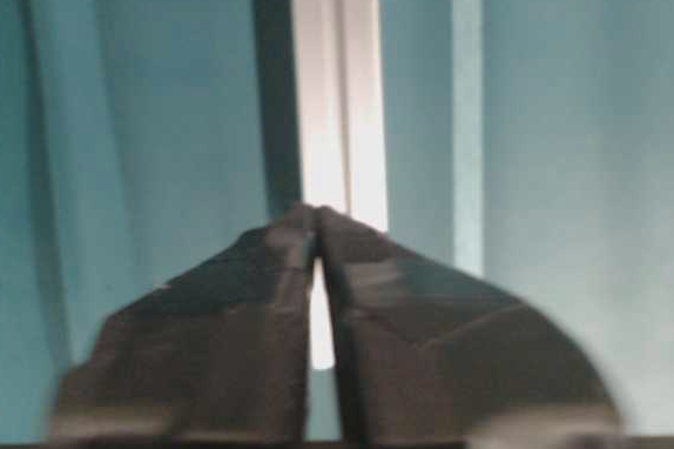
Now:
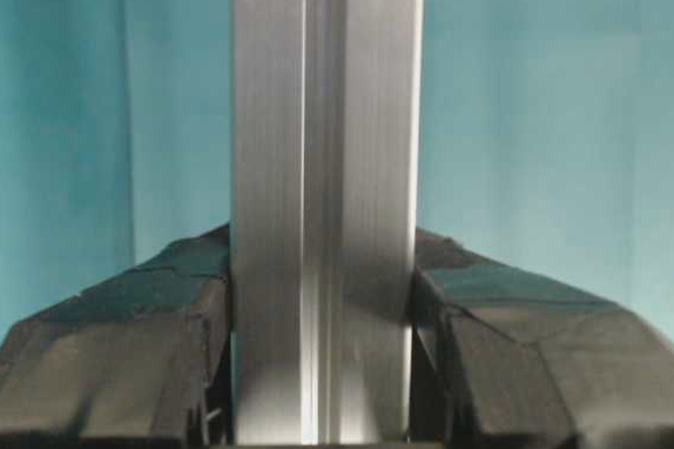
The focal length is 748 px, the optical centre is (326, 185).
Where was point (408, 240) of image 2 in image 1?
moved
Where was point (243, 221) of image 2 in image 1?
moved
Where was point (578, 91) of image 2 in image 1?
out of view
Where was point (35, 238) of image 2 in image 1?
out of view
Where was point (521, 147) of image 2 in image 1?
[647, 48]
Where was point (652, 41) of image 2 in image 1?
out of view
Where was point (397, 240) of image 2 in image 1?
moved
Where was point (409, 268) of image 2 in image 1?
moved
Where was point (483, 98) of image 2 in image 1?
out of view
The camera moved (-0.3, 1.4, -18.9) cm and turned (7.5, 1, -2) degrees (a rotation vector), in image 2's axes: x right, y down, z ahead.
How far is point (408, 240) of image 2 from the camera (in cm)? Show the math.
Match in image 1: it moved, so can't triangulate
Depth by eye ≈ 11.6 cm
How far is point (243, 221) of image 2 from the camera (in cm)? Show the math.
Match in image 1: it moved, so can't triangulate
Depth by eye ≈ 11.5 cm
